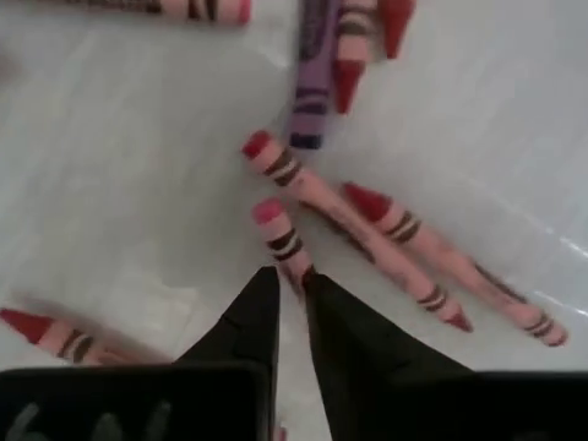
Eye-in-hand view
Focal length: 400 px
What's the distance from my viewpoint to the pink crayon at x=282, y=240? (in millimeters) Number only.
108

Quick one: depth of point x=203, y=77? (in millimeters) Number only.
95

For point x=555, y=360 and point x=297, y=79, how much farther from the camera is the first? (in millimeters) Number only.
46

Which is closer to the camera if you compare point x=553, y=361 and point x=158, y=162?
point x=158, y=162

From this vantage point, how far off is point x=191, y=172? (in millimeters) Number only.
99

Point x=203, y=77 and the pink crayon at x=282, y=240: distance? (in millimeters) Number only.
47

